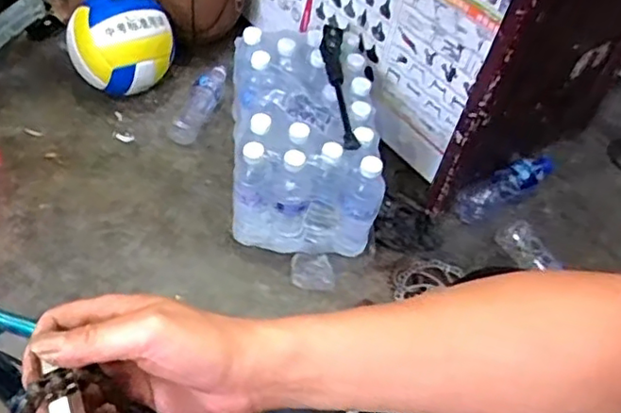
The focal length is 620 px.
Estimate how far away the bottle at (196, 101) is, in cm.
127.7
